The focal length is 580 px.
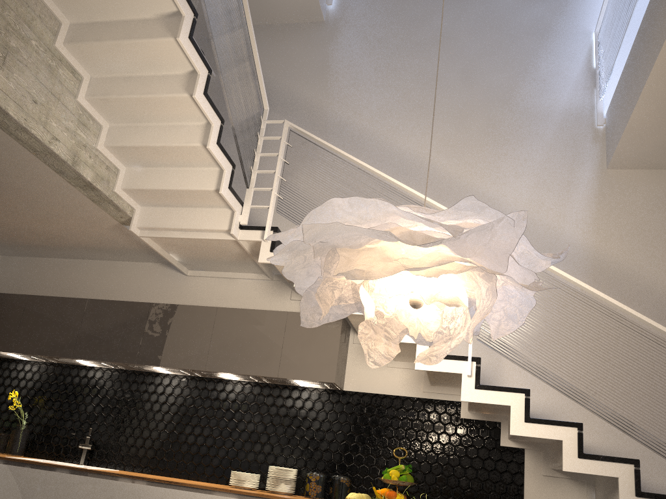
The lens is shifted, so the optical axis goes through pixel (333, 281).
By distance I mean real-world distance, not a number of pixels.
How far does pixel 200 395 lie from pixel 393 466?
1.69 m

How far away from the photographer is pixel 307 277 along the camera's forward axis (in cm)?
226

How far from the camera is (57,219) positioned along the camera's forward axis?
462 cm

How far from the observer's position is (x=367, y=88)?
18.2 ft

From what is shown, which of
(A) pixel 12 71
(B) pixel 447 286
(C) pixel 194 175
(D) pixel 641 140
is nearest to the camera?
(B) pixel 447 286

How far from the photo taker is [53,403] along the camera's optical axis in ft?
16.6

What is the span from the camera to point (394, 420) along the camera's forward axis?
4430 millimetres

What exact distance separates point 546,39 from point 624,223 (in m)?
1.96

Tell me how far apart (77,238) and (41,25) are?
2.05 m

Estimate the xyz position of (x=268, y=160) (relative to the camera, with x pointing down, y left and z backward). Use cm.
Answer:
(-115, 62, -551)

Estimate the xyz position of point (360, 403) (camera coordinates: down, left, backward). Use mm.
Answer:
(964, -217, -4522)

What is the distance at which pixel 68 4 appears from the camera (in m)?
3.44

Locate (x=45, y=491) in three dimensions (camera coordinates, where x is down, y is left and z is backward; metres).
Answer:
(1.53, 2.09, -4.18)

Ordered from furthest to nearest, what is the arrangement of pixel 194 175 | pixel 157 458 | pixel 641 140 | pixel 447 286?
pixel 157 458
pixel 641 140
pixel 194 175
pixel 447 286

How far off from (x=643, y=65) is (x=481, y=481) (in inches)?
121

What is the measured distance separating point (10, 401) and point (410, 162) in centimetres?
419

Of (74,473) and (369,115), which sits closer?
(74,473)

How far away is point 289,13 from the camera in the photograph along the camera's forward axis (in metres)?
5.91

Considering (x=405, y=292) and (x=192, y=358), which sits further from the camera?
(x=192, y=358)

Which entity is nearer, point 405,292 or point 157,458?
point 405,292

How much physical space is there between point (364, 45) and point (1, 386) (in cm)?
472

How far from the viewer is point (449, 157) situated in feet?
16.8

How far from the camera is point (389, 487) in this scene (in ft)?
14.0
